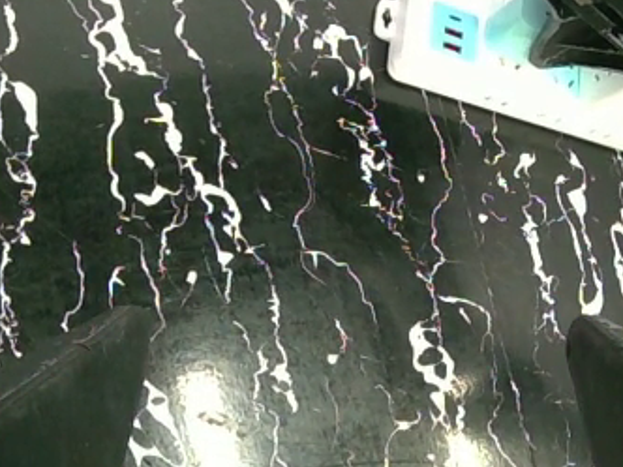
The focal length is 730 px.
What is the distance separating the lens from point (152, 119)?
1.330 feet

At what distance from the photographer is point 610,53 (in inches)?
15.28

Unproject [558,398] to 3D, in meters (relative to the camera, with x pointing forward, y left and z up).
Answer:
(0.457, -0.158, -0.106)

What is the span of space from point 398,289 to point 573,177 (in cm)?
16.0

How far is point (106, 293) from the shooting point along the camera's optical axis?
1.248 ft

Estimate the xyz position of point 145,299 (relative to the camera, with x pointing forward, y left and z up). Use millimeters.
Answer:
(386, 85, -34)

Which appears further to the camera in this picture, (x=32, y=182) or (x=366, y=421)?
(x=366, y=421)

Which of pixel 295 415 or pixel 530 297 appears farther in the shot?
pixel 530 297

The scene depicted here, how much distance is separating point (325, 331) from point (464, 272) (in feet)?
0.326

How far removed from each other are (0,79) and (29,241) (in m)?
0.085

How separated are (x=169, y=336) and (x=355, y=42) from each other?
212 millimetres

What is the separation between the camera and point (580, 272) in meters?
0.481

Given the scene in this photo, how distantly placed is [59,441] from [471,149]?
0.398 meters

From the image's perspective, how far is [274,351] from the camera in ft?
1.323

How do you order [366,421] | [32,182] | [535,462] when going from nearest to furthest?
[32,182], [366,421], [535,462]

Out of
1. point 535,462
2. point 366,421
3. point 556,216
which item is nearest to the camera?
point 366,421

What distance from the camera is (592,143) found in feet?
1.660

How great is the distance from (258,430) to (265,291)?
74 mm

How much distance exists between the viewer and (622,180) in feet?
1.670

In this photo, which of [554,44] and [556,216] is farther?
[556,216]

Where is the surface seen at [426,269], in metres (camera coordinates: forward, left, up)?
(0.443, -0.071, -0.022)

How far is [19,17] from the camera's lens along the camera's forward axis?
0.393 metres

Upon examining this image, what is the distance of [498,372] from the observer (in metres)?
0.446
